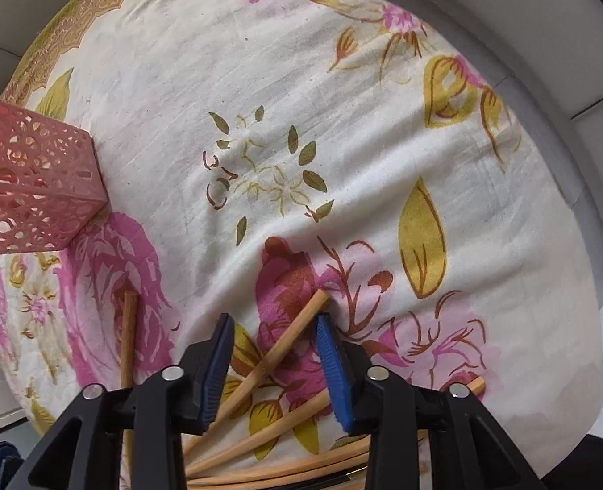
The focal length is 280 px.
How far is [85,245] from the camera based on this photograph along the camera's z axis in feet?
0.494

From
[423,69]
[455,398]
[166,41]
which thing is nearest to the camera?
[455,398]

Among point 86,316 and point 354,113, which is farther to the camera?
point 86,316

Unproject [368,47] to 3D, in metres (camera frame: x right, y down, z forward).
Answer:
(0.040, -0.109, 0.121)

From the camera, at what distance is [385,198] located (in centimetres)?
12.0

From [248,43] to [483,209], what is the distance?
15.9 centimetres

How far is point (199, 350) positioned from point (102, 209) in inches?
5.06

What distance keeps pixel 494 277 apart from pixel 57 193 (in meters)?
0.233

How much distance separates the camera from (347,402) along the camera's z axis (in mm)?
71

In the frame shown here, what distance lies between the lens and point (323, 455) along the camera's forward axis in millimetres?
122

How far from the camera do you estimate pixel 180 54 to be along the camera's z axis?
13.9 centimetres

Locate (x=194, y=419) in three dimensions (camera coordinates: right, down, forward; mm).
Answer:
(-29, 48, 61)

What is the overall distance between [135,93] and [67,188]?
0.270ft

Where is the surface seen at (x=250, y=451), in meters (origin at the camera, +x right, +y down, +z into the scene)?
(-0.028, 0.125, 0.130)

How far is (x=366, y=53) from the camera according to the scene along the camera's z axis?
0.394ft

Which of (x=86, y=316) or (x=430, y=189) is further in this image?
(x=86, y=316)

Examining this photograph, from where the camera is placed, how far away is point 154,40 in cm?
14.3

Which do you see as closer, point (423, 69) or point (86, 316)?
point (423, 69)

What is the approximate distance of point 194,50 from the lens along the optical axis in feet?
0.453

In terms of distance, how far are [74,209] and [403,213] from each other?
0.612 feet

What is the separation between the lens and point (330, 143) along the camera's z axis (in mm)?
125

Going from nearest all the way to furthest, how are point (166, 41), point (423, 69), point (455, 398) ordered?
point (455, 398)
point (423, 69)
point (166, 41)

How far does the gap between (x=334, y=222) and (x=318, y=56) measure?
3.70 inches
